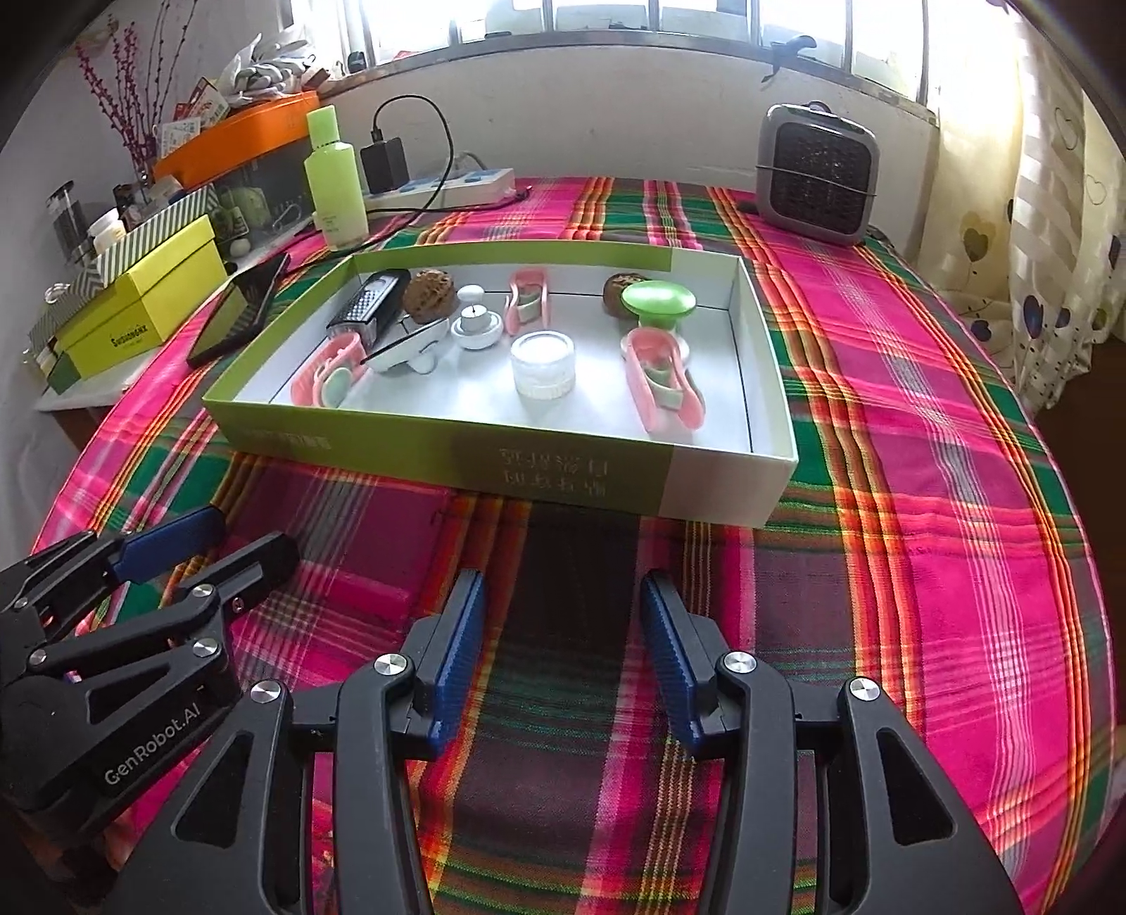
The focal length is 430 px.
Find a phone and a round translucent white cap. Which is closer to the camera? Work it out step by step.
Phone: at (240, 312), depth ≈ 26.9 cm
Round translucent white cap: at (541, 357), depth ≈ 17.1 cm
Compare the depths: 17.1 < 26.9
Answer: round translucent white cap
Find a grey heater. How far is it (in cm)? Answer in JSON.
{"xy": [818, 163], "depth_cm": 25.9}
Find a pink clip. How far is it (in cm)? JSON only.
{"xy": [651, 348], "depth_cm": 17.2}
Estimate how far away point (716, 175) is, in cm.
47.3
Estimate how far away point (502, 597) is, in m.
0.129
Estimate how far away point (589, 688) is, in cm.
10.9
